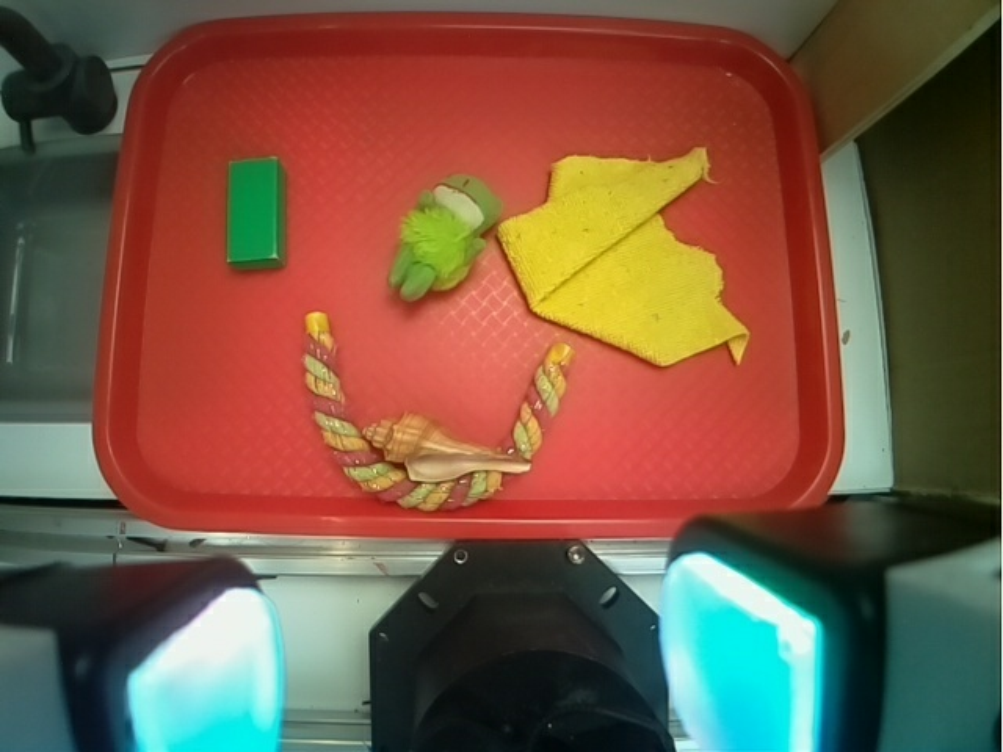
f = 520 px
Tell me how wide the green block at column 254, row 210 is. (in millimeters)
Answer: 33 millimeters
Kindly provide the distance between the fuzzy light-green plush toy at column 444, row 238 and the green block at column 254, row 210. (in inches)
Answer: 4.4 inches
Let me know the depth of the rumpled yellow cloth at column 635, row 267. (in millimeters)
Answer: Approximately 301 millimeters.
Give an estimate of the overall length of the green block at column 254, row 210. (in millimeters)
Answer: Maybe 64 millimeters.
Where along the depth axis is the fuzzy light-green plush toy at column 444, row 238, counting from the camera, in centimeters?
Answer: Looks like 27.3 centimeters.
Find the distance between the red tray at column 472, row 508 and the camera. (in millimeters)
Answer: The depth is 280 millimeters.
